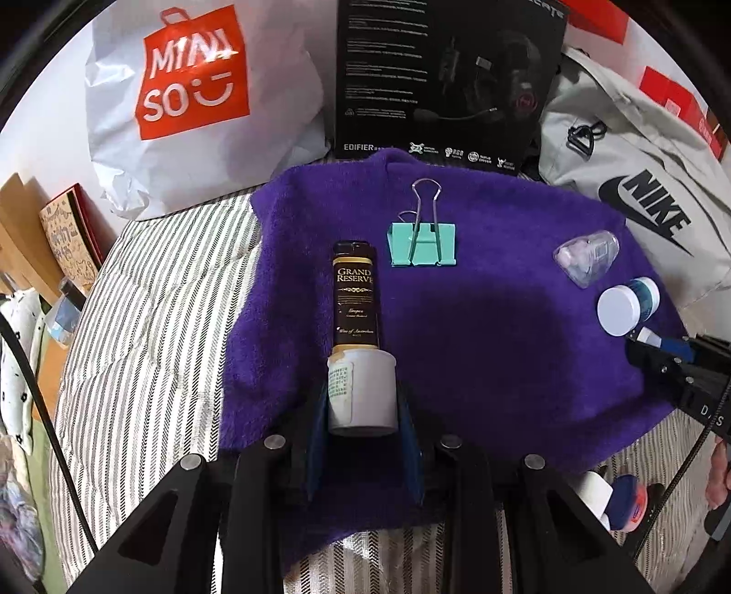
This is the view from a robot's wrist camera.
Along the viewing direction, how far away is the purple towel located at (480, 347)? Tell me briefly. (Use 'skip' if it's out of view.)

Maybe 0.142 meters.

